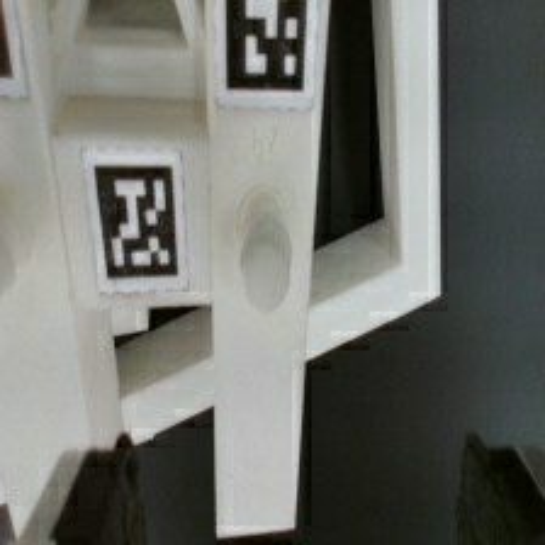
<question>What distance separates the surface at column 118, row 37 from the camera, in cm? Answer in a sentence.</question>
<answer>The depth of the surface at column 118, row 37 is 10.2cm.</answer>
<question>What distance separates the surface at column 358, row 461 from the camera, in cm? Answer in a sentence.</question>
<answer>The depth of the surface at column 358, row 461 is 29.6cm.</answer>
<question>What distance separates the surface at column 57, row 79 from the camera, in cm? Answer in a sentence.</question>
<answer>The depth of the surface at column 57, row 79 is 9.9cm.</answer>
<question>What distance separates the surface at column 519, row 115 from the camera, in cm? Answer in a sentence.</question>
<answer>The depth of the surface at column 519, row 115 is 22.4cm.</answer>
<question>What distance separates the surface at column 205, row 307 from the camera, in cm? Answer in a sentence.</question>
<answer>The depth of the surface at column 205, row 307 is 23.2cm.</answer>
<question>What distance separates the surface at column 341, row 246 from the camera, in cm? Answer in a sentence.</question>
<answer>The depth of the surface at column 341, row 246 is 23.2cm.</answer>
